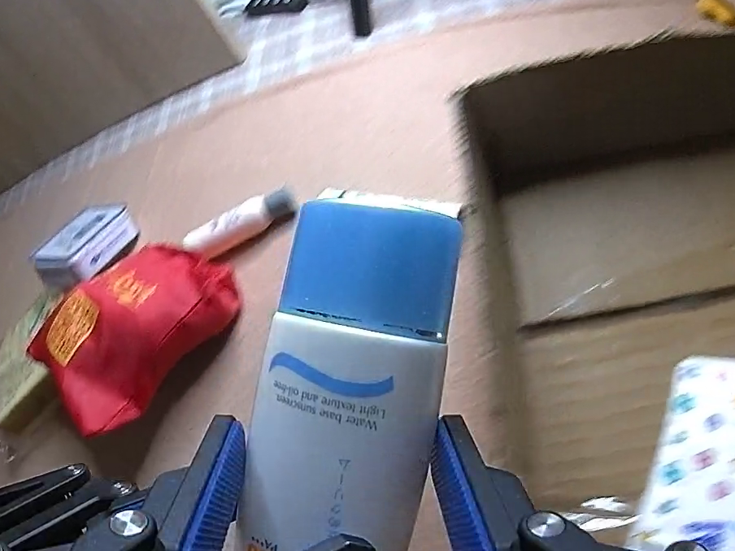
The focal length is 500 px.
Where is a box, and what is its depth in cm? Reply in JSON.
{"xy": [699, 256], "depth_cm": 17.7}
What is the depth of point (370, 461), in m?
0.106
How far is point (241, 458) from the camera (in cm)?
11.6
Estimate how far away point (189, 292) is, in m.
0.260
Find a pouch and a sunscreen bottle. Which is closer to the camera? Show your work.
Pouch: at (134, 337), depth ≈ 24.7 cm
Sunscreen bottle: at (345, 427), depth ≈ 10.6 cm
Depths: 10.6 < 24.7
Answer: sunscreen bottle
